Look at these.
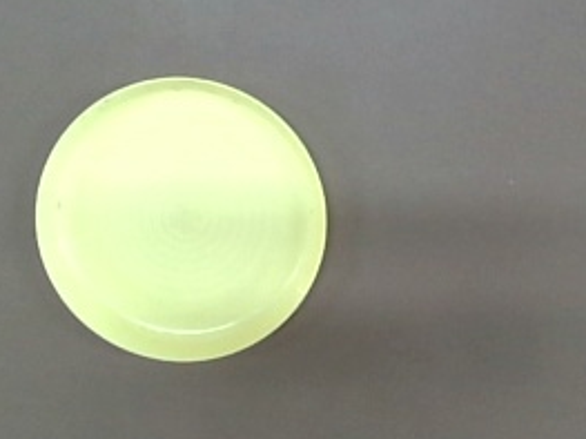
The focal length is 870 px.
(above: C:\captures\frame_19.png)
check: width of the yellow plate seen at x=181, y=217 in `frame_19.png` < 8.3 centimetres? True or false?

false

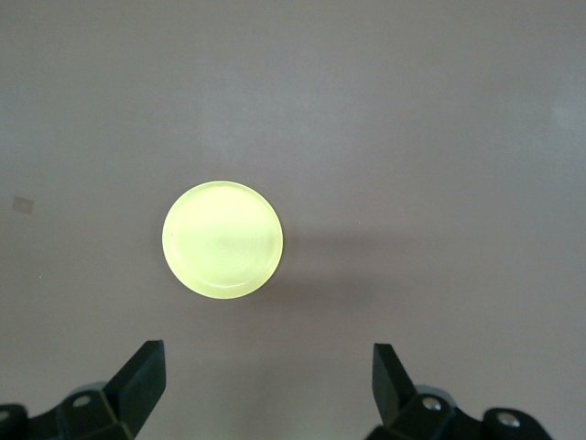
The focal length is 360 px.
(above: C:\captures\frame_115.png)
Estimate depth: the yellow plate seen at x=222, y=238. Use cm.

roughly 56.0 centimetres

